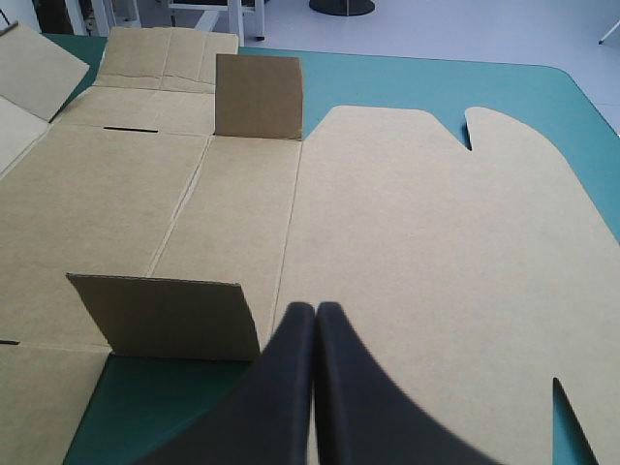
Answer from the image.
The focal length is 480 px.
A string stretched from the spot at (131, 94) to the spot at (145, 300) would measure 15.0 inches.
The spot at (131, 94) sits 22.5 inches from the camera.
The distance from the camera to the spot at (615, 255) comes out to 15.9 inches.
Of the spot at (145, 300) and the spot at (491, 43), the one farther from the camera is the spot at (491, 43).
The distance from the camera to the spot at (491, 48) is 81.3 inches.
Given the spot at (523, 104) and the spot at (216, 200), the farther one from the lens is the spot at (523, 104).
